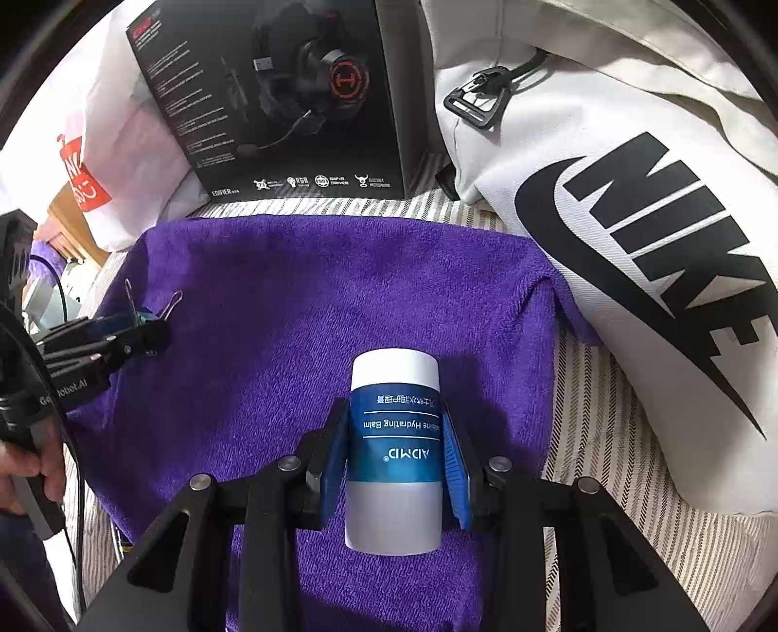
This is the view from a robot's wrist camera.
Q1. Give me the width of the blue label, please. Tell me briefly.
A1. 3.2 centimetres wide.

